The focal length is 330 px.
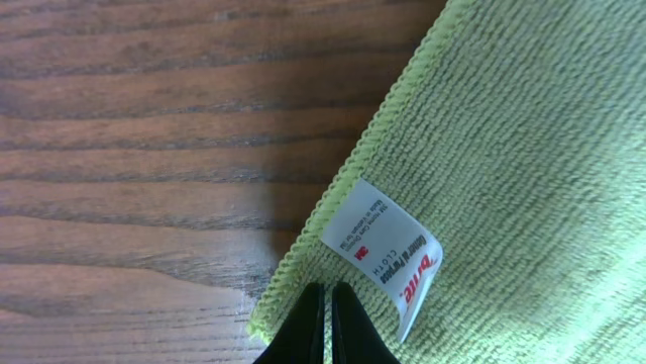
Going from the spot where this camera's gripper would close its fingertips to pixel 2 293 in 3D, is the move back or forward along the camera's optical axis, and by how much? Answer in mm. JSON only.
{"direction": "forward", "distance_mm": 22}

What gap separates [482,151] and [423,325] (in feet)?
0.17

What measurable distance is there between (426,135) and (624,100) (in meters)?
0.05

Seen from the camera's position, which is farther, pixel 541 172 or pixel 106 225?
pixel 106 225

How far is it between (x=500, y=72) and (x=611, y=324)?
0.234 feet

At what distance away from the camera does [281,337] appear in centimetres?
6.3

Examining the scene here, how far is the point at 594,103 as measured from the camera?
3.06 inches

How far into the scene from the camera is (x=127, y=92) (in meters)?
0.10

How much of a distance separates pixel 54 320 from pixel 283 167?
0.338 feet

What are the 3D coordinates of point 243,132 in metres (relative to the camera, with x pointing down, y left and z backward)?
(-0.014, 0.024, -0.094)

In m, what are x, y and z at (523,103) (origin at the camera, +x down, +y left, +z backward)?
(-0.020, -0.049, -0.081)

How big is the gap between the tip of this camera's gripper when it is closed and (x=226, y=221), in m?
0.04

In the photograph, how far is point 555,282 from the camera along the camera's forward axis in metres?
0.09

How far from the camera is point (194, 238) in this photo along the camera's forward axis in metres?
0.10

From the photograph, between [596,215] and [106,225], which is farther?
[106,225]

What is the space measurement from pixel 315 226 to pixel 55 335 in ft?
0.35

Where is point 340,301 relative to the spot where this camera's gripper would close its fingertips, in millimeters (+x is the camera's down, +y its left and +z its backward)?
(-5, -5, 16)

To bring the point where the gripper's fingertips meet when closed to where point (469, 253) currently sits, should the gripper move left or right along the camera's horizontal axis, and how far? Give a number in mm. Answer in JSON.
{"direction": "right", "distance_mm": 40}

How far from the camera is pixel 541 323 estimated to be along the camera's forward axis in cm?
8.7

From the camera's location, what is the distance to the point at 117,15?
0.09 meters

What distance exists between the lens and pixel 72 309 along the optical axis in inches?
4.49

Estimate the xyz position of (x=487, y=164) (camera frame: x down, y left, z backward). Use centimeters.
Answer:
(-0.5, -4.1, -8.4)

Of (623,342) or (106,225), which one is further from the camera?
(106,225)

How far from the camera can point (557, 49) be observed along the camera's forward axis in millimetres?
77

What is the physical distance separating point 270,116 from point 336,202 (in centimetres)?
3.0
